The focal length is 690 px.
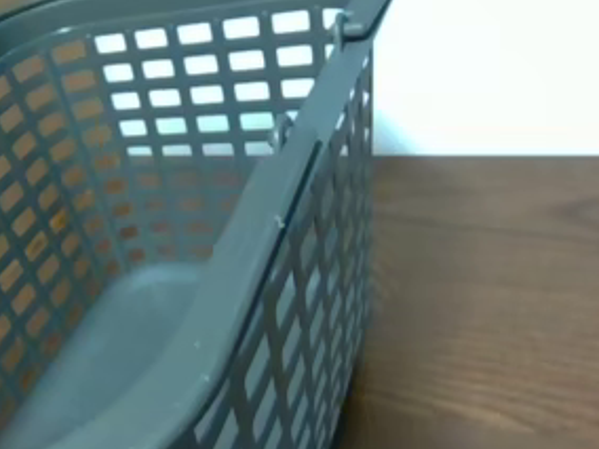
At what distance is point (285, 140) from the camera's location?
0.231 meters

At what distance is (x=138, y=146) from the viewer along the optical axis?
0.531 meters

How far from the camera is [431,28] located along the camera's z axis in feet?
2.220

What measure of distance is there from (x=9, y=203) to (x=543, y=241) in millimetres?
426

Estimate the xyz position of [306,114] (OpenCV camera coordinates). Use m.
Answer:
(0.001, -0.038, 0.248)

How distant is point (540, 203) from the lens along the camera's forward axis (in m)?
0.652

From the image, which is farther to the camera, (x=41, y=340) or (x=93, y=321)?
(x=93, y=321)

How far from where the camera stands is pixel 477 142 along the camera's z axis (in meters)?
0.725

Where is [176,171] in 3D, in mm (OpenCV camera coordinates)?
(-98, -42, 538)

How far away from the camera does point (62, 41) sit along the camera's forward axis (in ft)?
1.609

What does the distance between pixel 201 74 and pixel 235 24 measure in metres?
0.041

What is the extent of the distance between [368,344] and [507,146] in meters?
0.288

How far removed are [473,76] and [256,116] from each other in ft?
0.906

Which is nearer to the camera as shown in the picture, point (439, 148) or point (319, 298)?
point (319, 298)

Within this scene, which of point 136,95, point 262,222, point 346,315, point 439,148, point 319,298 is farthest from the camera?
point 439,148

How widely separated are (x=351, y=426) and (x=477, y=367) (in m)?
0.099

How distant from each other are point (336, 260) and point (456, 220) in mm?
333

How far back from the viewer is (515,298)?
555 mm

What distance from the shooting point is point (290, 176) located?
209 mm

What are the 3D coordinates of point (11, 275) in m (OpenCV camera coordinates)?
(-0.207, 0.036, 0.466)

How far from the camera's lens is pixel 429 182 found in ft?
2.330

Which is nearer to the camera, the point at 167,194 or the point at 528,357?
the point at 528,357

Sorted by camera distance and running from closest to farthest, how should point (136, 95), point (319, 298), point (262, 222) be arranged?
point (262, 222)
point (319, 298)
point (136, 95)
